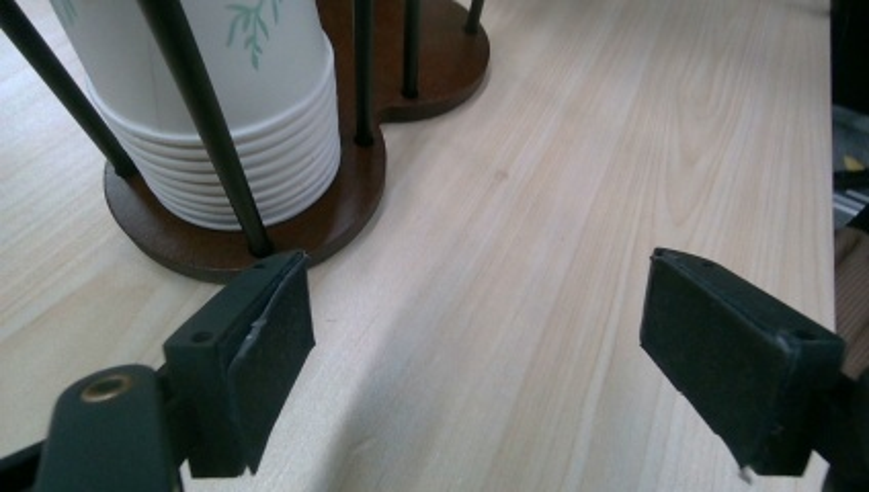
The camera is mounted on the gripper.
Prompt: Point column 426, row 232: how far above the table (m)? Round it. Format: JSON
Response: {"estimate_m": 0.00}

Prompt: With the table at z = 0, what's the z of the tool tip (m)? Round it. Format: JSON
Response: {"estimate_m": 0.05}

